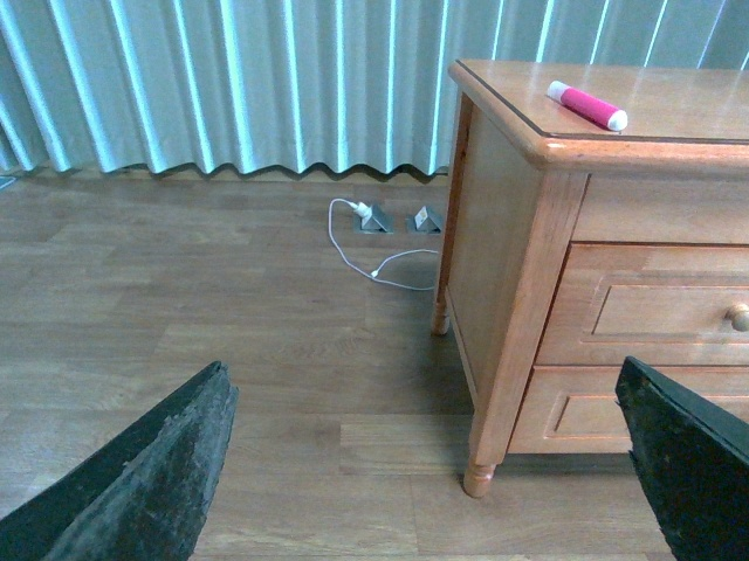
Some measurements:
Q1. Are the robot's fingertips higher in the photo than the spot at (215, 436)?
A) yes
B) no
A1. A)

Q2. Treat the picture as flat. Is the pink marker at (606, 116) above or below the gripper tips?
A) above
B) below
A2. A)

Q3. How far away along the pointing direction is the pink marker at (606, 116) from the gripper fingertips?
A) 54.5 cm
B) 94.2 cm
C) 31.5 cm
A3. C)

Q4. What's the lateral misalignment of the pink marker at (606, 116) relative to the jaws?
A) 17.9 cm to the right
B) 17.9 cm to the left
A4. A)

